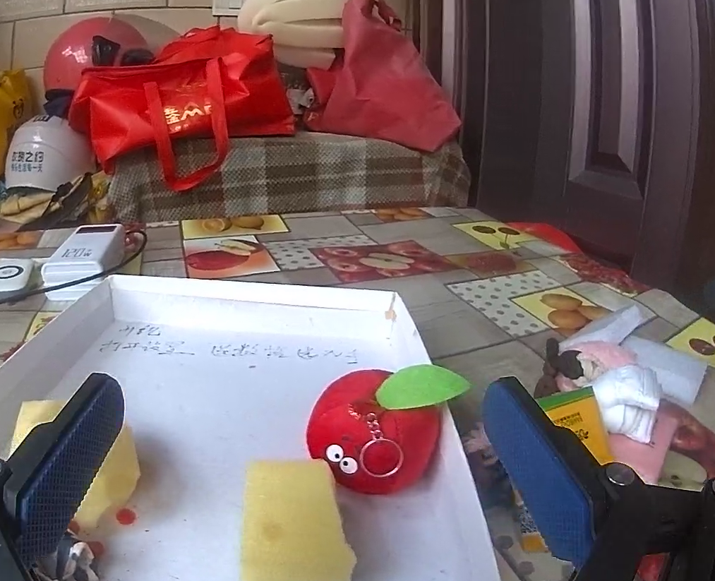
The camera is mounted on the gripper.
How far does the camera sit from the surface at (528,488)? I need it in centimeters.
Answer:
roughly 8.5 cm
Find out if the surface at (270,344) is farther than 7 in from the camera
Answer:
yes
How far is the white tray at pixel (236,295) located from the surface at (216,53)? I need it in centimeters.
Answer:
roughly 58.2 cm
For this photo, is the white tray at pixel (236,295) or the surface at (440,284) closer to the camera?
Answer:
the white tray at pixel (236,295)
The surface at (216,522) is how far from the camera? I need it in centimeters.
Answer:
roughly 17.6 cm
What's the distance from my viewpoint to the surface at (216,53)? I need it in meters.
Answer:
roughly 0.684 m
